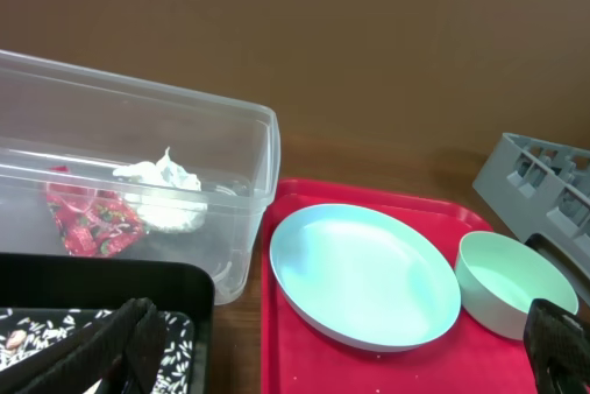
Question: Depth of the plate located at [365, 278] from the viewer, in cm? No need to be exact.
Answer: The plate located at [365, 278] sits about 37 cm away.

Question: The plate located at [365, 278], relative to the gripper: left side or right side?
Answer: Right, judging by the image.

